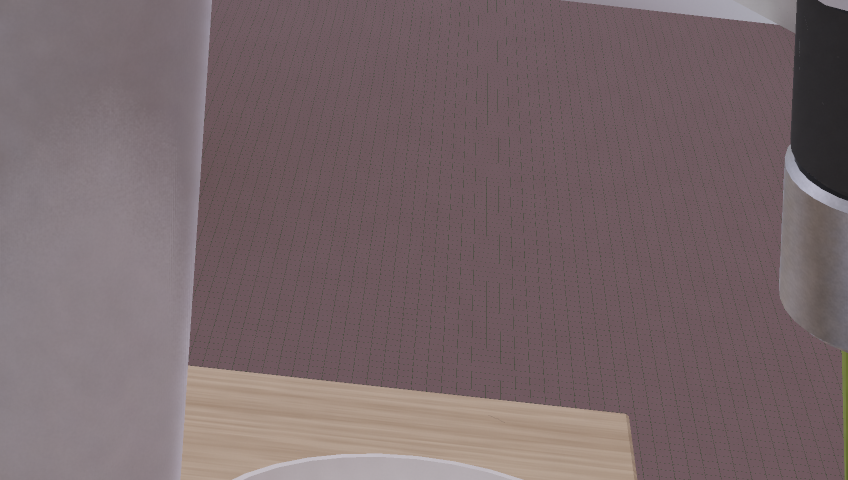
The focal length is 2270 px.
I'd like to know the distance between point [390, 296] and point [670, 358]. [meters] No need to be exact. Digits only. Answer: 0.4
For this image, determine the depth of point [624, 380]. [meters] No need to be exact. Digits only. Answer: 3.3
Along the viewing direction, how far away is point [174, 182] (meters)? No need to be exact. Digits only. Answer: 0.5
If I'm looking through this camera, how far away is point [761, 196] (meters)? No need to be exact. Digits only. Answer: 4.2
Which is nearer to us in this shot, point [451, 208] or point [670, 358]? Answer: point [670, 358]
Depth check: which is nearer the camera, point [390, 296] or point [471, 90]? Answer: point [390, 296]
